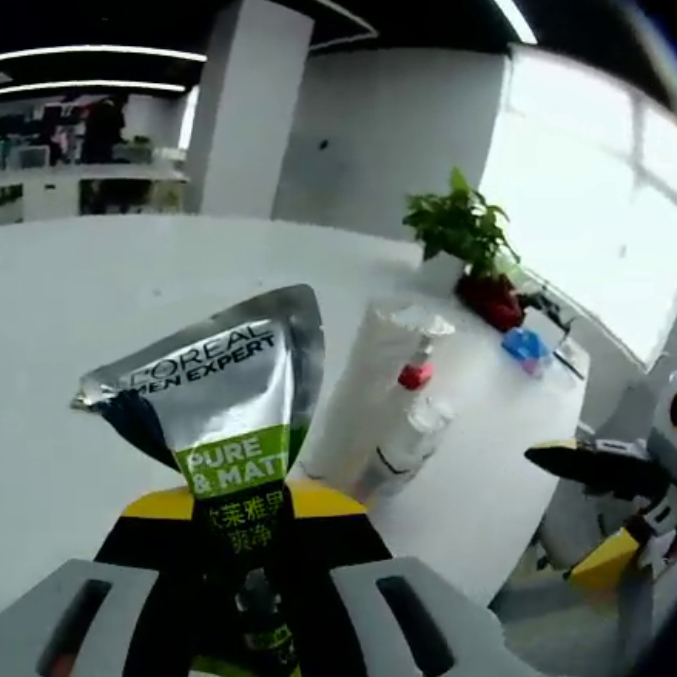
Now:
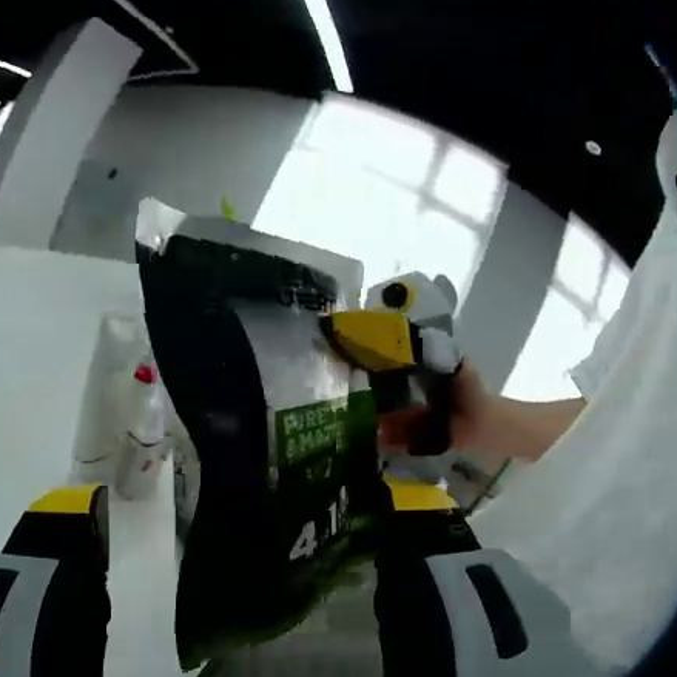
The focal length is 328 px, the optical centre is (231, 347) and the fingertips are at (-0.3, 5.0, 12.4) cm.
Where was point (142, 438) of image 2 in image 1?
[394, 462]
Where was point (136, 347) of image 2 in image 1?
[408, 344]
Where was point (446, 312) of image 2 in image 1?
out of view
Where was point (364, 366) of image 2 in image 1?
out of view
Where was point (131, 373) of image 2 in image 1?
[396, 378]
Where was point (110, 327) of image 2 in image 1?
[379, 318]
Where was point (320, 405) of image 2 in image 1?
out of view
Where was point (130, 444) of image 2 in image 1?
[377, 468]
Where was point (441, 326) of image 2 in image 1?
out of view
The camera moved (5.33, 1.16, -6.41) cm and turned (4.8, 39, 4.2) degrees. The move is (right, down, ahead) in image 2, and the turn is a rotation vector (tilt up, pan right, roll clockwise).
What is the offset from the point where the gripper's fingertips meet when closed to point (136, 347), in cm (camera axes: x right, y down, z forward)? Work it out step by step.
Same point in image 1: (408, 344)
Lens distortion: too large to triangulate
Depth ≈ 27.1 cm
Right of the camera ≈ -8.1 cm
Down from the camera ≈ 0.0 cm
Offset = (right, down, depth) − fingertips = (-8.1, 0.0, 27.1) − (-0.3, 5.0, 12.4) = (-7.8, -5.0, 14.7) cm
Between the fingers? no
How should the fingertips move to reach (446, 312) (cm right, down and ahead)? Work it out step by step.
Same point in image 1: out of view, so can't triangulate
Depth ≈ 20.1 cm
Right of the camera ≈ 15.7 cm
Down from the camera ≈ -2.6 cm
Offset = (right, down, depth) − fingertips = (15.7, -2.6, 20.1) − (-0.3, 5.0, 12.4) = (16.0, -7.6, 7.7) cm
Between the fingers? no
